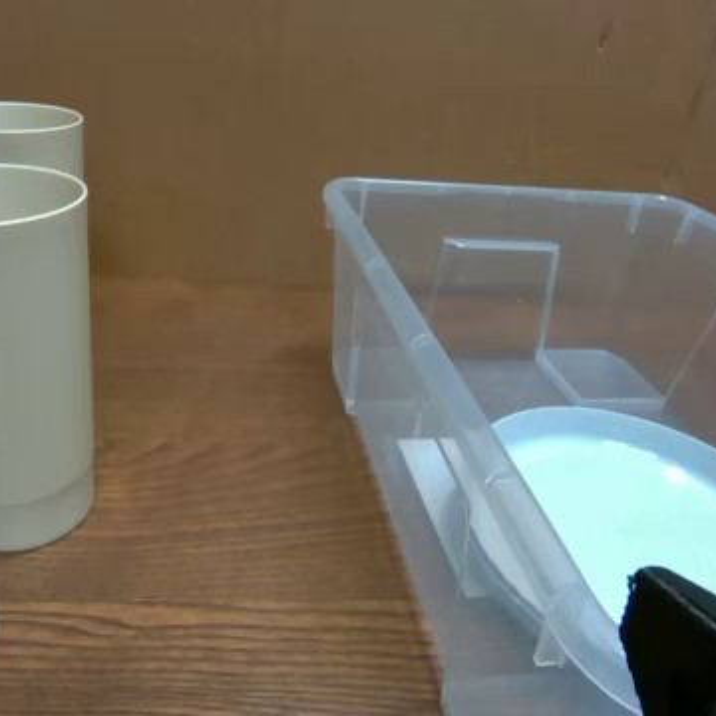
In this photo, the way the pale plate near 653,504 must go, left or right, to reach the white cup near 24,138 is left.
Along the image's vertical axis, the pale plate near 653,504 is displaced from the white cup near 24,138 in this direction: down.
